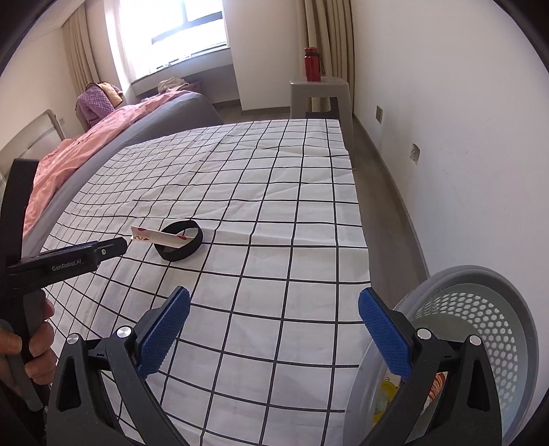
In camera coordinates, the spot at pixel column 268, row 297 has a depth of 18.8 cm.
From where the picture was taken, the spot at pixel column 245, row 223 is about 25.6 cm away.
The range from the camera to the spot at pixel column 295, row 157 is 34.2 cm.
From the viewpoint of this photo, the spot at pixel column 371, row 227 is 78.1 cm away.
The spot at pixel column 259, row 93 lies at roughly 169.1 cm from the camera.
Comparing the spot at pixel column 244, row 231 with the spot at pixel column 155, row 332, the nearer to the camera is the spot at pixel column 155, row 332.
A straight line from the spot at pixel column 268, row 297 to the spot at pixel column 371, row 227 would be 71.4 cm long.
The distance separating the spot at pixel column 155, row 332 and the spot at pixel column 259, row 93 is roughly 210.1 cm.
